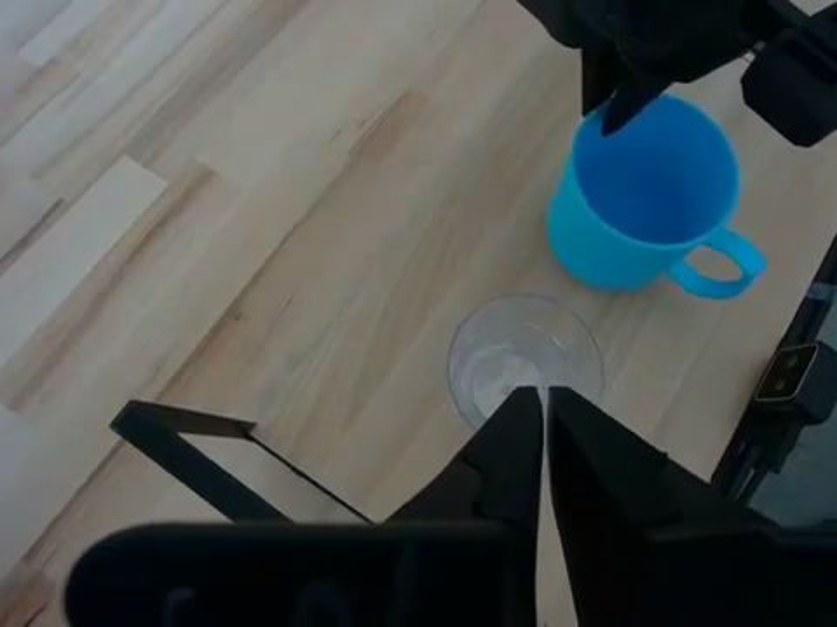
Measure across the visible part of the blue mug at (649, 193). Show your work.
Physical size ≈ 8.9 cm
Edges: (559, 185), (736, 201)
Size in pixels = sqrt((736 - 559)^2 + (201 - 185)^2) = 178 px
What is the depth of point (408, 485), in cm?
32.8
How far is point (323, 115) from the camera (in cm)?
42.7
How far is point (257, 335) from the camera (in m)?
0.383
